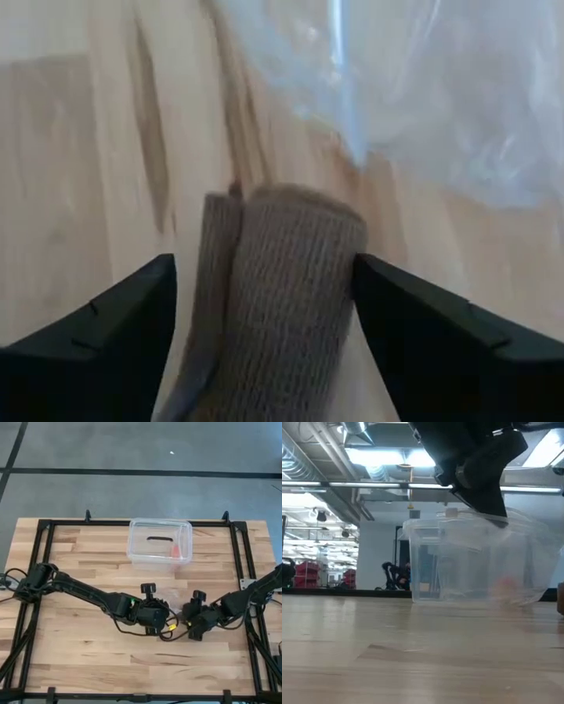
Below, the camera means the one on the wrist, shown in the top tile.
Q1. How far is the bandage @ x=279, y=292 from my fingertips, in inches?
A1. About 0.2 inches.

